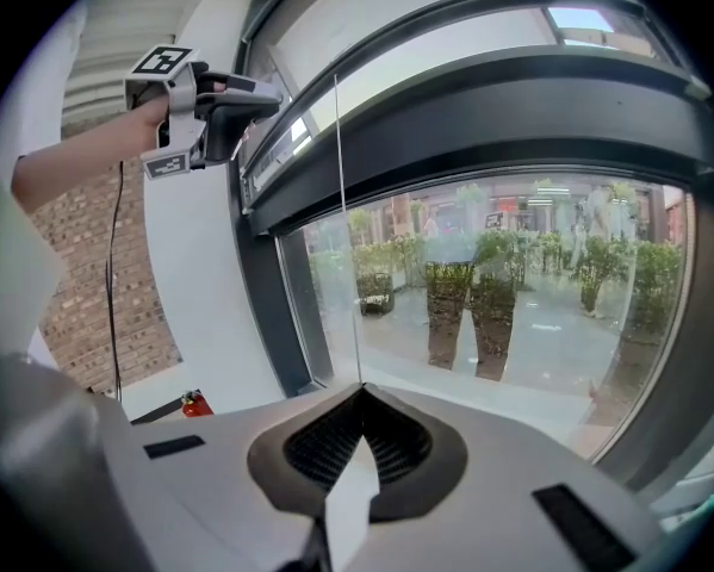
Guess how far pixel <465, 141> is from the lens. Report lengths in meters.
0.120m
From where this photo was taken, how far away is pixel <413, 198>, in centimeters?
27.8cm
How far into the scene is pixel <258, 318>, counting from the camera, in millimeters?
522mm
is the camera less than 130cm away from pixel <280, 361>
yes
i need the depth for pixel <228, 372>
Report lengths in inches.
19.0in
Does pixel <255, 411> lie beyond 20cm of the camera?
no
